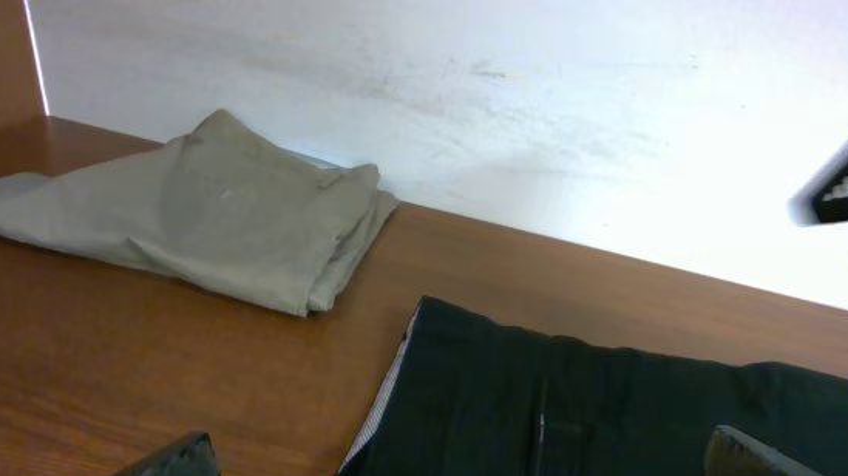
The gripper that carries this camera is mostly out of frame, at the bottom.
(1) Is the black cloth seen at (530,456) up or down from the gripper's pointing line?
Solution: Down
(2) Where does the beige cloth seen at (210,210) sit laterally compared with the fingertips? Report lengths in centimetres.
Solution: Left by 22.5 centimetres
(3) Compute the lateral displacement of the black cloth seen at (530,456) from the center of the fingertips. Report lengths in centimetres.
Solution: Right by 4.0 centimetres
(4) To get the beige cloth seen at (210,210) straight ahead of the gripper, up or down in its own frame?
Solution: Down
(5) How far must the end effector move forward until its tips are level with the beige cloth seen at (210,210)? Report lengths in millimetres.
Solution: 350 millimetres
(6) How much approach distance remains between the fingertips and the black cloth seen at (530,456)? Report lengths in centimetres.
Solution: 15.5 centimetres
